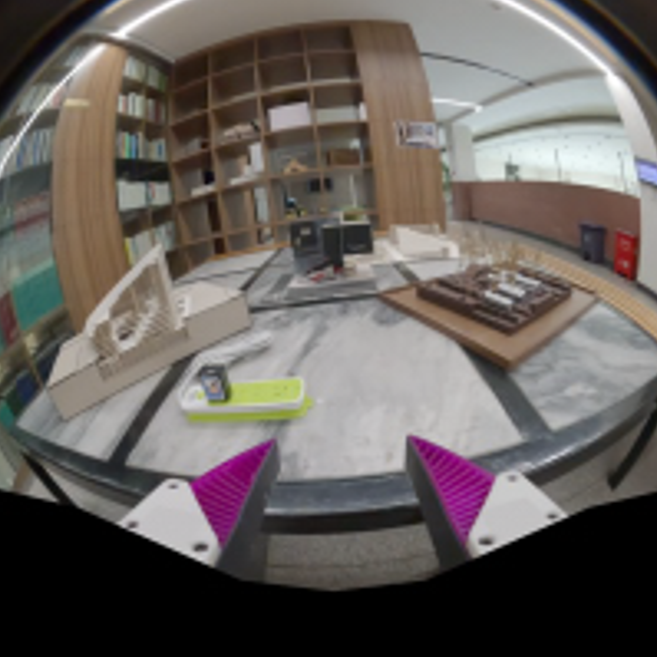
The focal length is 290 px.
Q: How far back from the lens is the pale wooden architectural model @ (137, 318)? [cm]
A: Measured from the camera, the pale wooden architectural model @ (137, 318) is 57.8 centimeters away.
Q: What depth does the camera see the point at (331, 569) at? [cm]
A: Measured from the camera, the point at (331, 569) is 53.6 centimeters away.
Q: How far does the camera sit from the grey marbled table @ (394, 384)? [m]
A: The grey marbled table @ (394, 384) appears at a camera distance of 0.429 meters.
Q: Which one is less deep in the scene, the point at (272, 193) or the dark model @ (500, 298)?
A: Comparing how far the point at (272, 193) and the dark model @ (500, 298) are from the camera, the nearer is the dark model @ (500, 298).
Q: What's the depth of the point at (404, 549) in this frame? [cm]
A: The point at (404, 549) sits 57.2 centimeters from the camera.
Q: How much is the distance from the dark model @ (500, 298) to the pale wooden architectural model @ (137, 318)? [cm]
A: The pale wooden architectural model @ (137, 318) lies at a distance from the dark model @ (500, 298) of about 84.0 centimeters.
